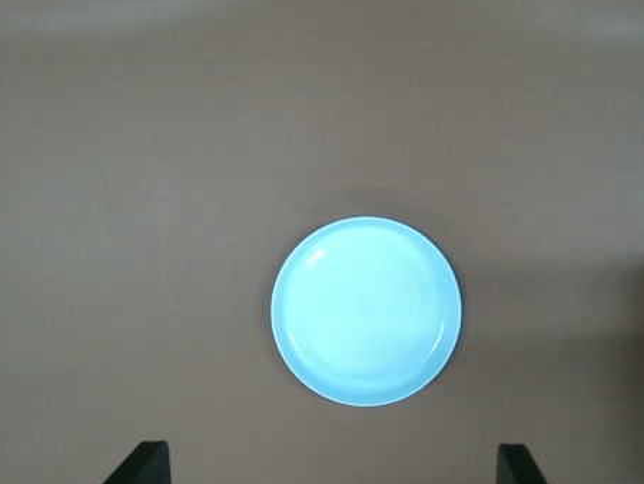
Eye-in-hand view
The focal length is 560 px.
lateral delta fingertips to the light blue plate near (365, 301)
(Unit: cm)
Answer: 0.7 centimeters right, approximately.
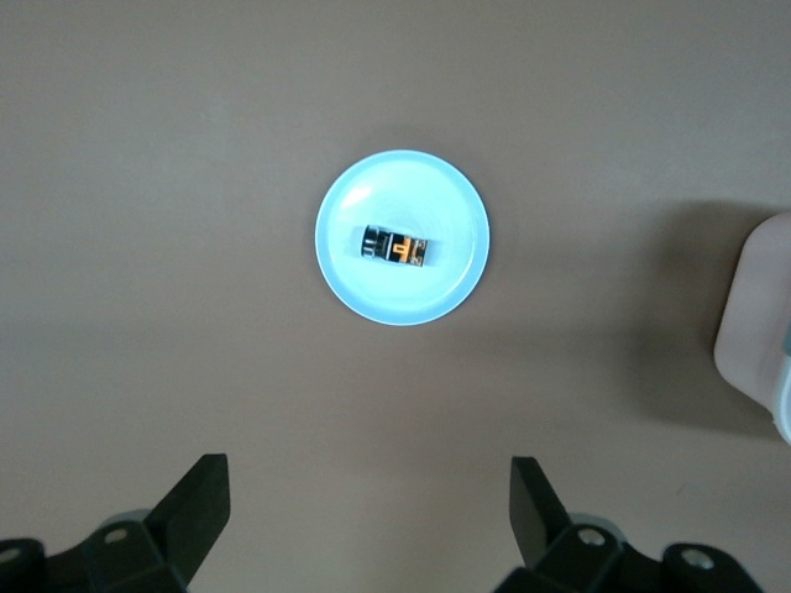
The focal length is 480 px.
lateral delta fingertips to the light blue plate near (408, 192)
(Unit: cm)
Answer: 1.9 centimeters right, approximately.
